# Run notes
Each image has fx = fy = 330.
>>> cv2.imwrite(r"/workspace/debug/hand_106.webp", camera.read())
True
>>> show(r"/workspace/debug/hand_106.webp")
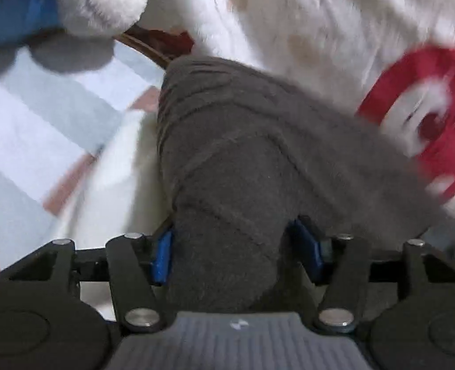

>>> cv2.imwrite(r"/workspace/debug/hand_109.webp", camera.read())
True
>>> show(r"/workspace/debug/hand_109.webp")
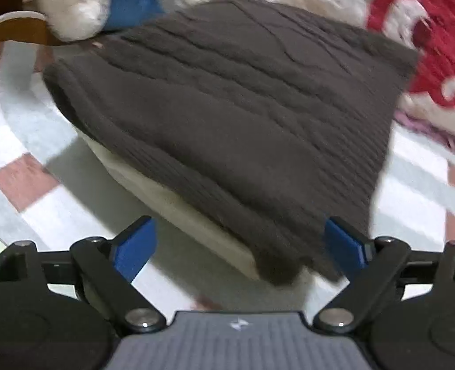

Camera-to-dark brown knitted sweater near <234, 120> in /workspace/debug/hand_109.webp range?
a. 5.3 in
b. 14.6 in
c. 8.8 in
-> c. 8.8 in
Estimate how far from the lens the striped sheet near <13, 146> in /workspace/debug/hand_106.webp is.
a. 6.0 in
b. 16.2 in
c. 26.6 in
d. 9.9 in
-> d. 9.9 in
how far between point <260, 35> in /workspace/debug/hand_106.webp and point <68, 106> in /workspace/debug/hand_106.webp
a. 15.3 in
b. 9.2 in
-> b. 9.2 in
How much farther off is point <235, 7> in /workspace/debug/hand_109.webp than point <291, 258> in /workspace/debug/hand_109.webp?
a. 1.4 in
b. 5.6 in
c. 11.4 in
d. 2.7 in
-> b. 5.6 in
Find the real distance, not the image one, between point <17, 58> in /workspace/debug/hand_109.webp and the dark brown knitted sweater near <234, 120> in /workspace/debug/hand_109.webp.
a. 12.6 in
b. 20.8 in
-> a. 12.6 in
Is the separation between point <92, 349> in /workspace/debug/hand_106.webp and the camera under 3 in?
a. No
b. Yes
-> b. Yes
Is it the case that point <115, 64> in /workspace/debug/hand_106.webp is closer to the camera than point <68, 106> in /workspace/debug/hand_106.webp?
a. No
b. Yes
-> a. No
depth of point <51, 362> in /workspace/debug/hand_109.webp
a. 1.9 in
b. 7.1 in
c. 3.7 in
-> a. 1.9 in
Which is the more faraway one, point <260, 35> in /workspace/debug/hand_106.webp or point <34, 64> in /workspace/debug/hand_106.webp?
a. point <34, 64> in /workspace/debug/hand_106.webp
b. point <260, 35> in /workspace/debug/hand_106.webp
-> b. point <260, 35> in /workspace/debug/hand_106.webp
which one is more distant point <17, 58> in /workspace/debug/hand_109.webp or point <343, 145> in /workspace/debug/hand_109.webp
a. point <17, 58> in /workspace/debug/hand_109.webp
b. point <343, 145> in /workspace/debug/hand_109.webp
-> a. point <17, 58> in /workspace/debug/hand_109.webp
